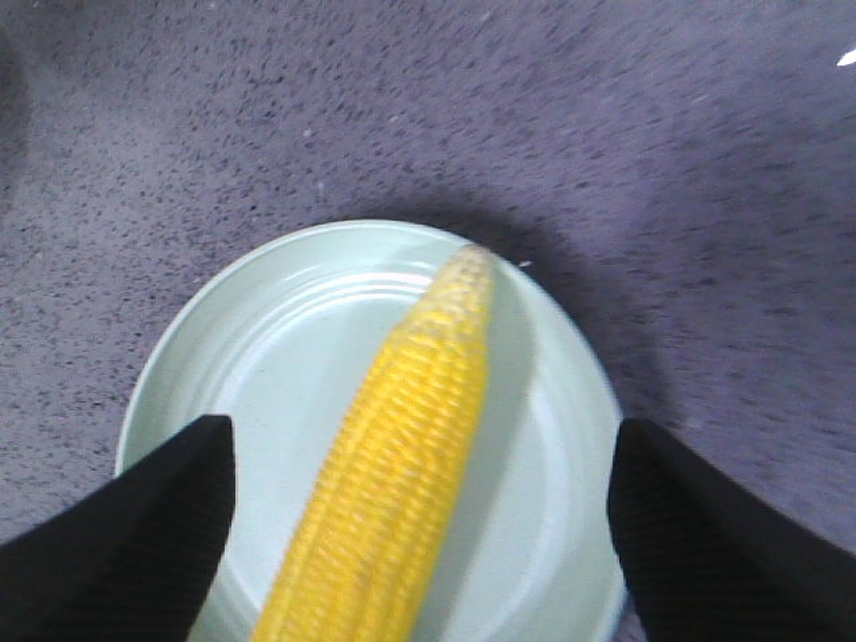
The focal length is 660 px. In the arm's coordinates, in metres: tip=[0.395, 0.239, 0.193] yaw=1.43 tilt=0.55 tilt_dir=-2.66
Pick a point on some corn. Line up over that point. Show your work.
Corn: pixel (352, 582)
Going straight down, the gripper lands at: (537, 408)
Gap right in the image ≈ -0.050 m
Gap up in the image ≈ -0.053 m
Image right, in the arm's axes = (cos(yaw), sin(yaw)) = (cos(1.43), sin(1.43)) = (0.140, 0.990)
Image up, in the arm's axes = (-sin(yaw), cos(yaw)) = (-0.990, 0.140)
Move = gap right * image right + gap up * image up = -0.050 * (0.140, 0.990) + (-0.053) * (-0.990, 0.140) = (0.045, -0.057) m
Target = tip + move = (0.395, 0.239) + (0.045, -0.057) = (0.440, 0.182) m
Distance to move = sqrt(0.045^2 + (-0.057)^2) = 0.073 m
Lined up to begin with (within 0.02 m)? 0.073 >= 0.02, so no
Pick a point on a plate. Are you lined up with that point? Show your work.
Plate: pixel (272, 348)
Going straight down, the gripper lands at: (537, 408)
Gap right in the image ≈ -0.109 m
Gap up in the image ≈ 0.019 m
Image right, in the arm's axes = (cos(yaw), sin(yaw)) = (cos(1.43), sin(1.43)) = (0.140, 0.990)
Image up, in the arm's axes = (-sin(yaw), cos(yaw)) = (-0.990, 0.140)
Move = gap right * image right + gap up * image up = -0.109 * (0.140, 0.990) + 0.019 * (-0.990, 0.140) = (-0.034, -0.105) m
Target = tip + move = (0.395, 0.239) + (-0.034, -0.105) = (0.361, 0.134) m
Distance to move = sqrt((-0.034)^2 + (-0.105)^2) = 0.110 m
Lined up (within 0.02 m)? 0.110 >= 0.02, so no
